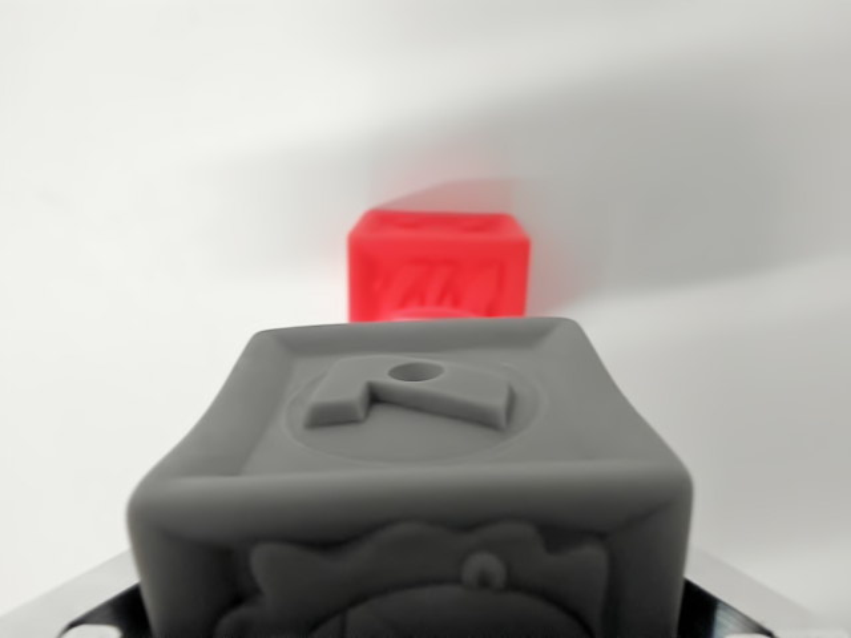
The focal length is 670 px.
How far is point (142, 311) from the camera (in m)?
0.262
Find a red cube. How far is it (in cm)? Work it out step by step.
Position in the image: (418, 265)
Endpoints: (349, 265), (527, 265)
Apparent size = 527 - 349 = 178 px
True size ≈ 5.4 cm
Depth = focal length * true size / apparent size = 670 * 5.4 / 178 = 20.3 cm
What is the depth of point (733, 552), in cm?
29.2
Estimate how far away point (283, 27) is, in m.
0.231
